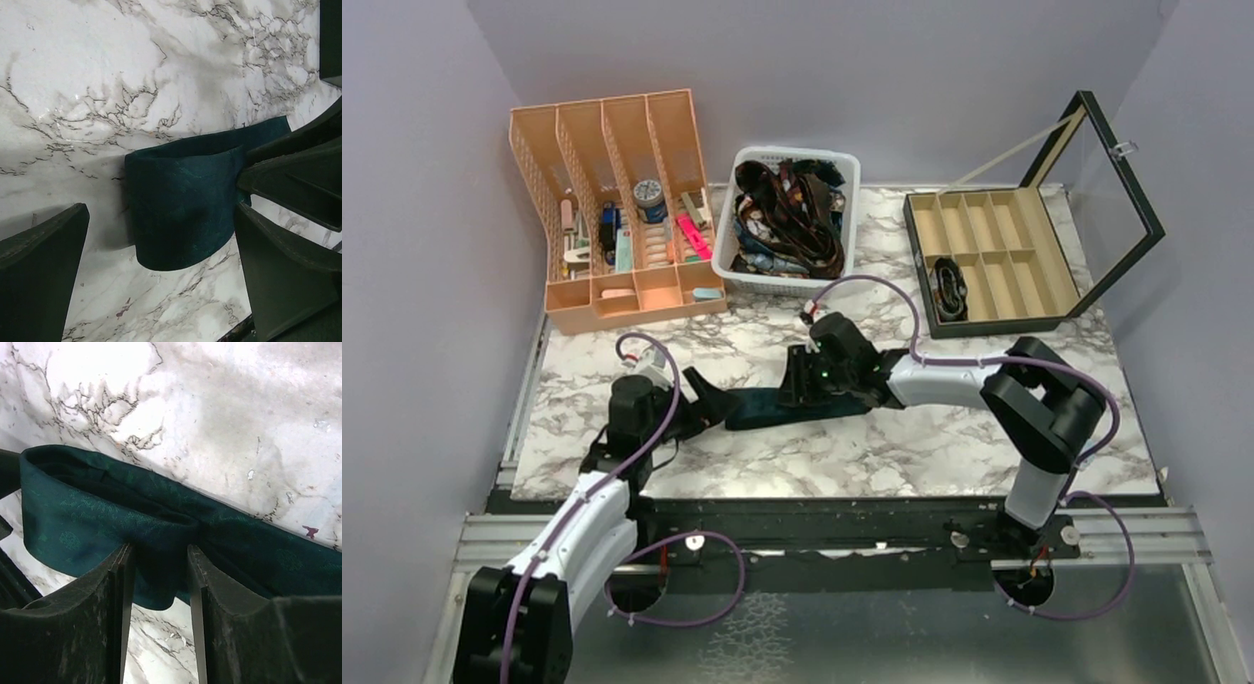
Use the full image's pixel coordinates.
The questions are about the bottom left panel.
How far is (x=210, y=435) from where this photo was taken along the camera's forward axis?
14.6cm

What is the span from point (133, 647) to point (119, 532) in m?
0.124

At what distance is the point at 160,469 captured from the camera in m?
0.169

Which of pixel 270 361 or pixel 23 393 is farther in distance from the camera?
pixel 23 393

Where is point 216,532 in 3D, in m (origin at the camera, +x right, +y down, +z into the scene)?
(0.025, 0.011, 0.150)

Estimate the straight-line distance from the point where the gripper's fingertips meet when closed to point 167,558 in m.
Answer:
0.006

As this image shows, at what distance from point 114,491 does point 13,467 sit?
0.102 metres

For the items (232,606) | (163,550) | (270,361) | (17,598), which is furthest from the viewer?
(17,598)

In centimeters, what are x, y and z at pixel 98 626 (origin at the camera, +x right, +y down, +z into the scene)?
(-2.2, 3.4, 8.3)

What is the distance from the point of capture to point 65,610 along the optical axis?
6.4cm

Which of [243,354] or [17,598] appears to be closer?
[243,354]

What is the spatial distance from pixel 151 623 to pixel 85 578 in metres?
0.124

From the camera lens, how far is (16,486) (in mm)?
223

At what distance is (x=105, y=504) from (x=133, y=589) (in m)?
0.048

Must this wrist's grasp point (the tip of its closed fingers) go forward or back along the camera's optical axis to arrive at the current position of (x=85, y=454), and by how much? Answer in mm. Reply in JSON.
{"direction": "forward", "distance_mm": 43}

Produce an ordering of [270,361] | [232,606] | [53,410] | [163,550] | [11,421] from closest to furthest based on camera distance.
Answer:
[232,606] < [270,361] < [163,550] < [53,410] < [11,421]

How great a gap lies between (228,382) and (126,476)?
8.3 cm

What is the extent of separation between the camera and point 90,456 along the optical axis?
19.2 cm

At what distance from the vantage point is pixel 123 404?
175 mm

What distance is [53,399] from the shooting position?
0.700ft

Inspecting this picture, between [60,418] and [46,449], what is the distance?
4.3 cm

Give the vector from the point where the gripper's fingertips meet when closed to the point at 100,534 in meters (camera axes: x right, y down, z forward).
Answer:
(-0.033, -0.008, 0.006)

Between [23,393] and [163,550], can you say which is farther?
[23,393]

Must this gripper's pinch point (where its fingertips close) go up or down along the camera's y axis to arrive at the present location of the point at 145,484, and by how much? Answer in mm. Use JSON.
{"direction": "up", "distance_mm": 38}

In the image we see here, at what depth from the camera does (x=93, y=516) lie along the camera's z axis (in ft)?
0.497

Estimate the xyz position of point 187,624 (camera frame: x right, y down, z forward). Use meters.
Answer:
(0.011, 0.074, 0.184)

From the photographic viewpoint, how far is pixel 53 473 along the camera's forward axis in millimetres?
180
